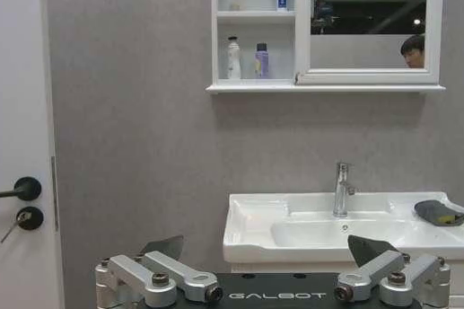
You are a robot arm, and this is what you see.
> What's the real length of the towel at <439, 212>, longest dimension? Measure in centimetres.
About 15.4 cm.
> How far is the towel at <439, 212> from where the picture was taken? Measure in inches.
About 44.6 in.
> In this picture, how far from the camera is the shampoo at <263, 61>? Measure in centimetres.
About 119.1 cm.
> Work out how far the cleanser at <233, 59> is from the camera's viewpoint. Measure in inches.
About 47.6 in.
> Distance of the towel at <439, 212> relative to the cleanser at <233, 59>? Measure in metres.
About 0.846 m.
